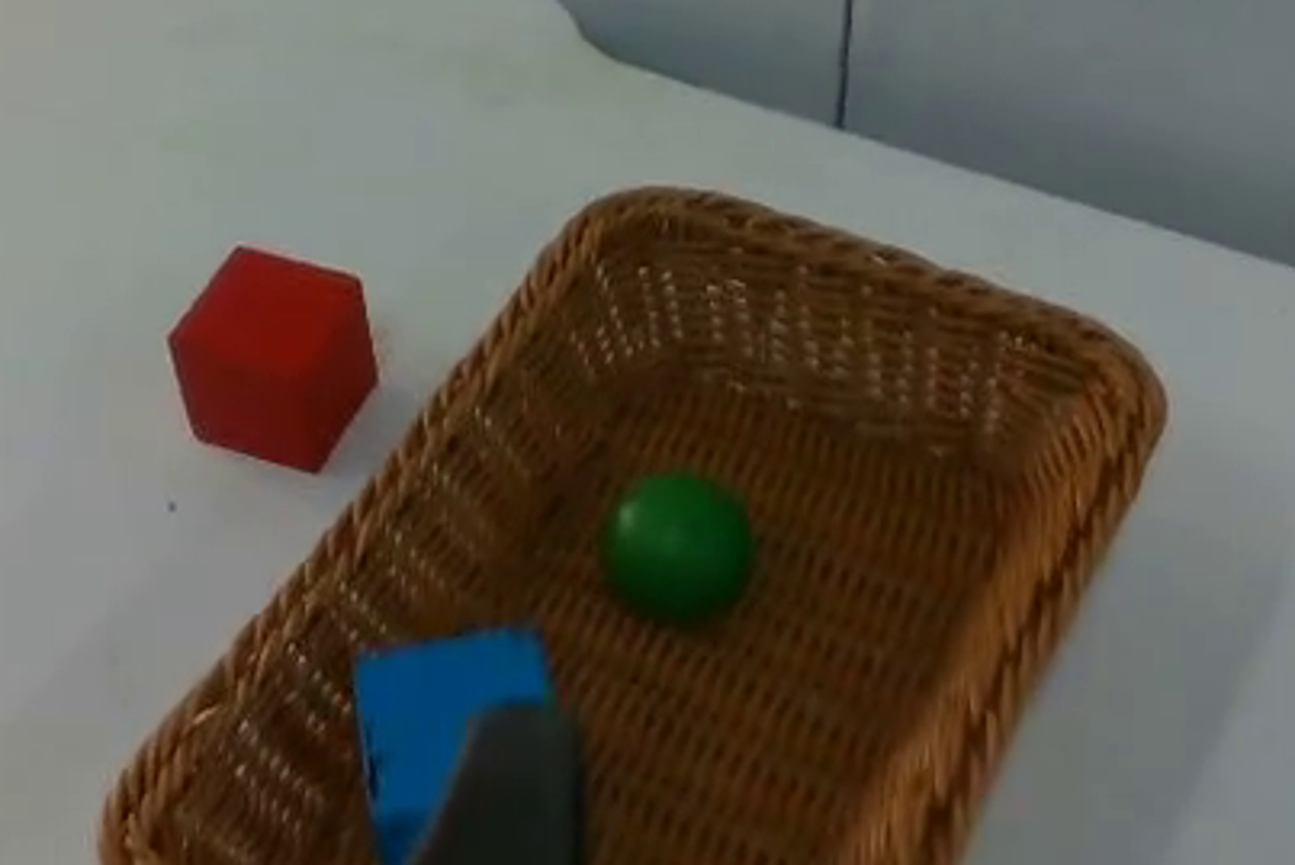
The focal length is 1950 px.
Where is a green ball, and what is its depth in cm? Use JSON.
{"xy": [679, 541], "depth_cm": 55.6}
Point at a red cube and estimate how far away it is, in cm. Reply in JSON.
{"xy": [271, 348], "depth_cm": 62.4}
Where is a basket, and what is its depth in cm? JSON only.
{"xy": [936, 438], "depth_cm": 61.9}
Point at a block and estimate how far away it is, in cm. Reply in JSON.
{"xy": [422, 696], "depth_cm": 49.8}
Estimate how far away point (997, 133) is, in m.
0.766
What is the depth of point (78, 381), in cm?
68.7
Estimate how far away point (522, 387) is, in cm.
60.0
